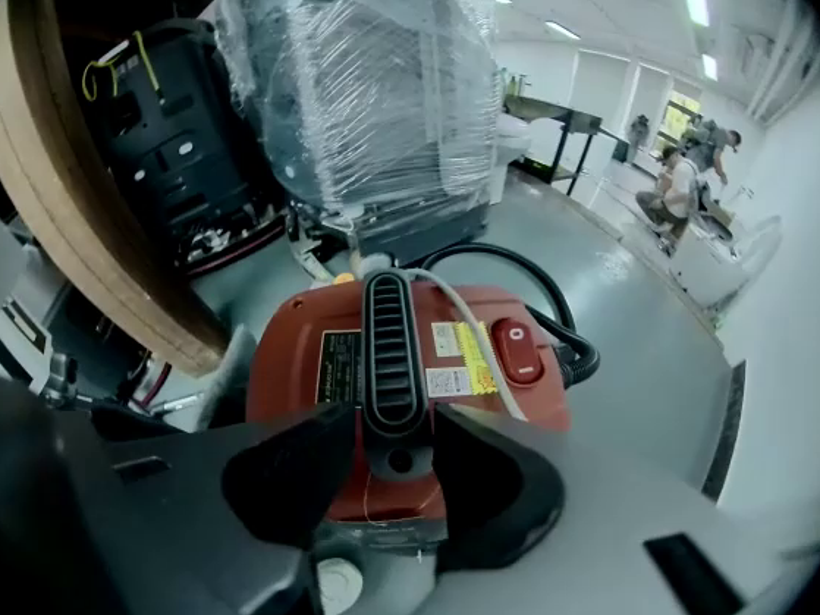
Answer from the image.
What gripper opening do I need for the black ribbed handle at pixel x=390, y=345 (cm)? 3.0 centimeters.
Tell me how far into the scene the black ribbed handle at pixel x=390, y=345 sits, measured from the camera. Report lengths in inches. 4.6 inches.
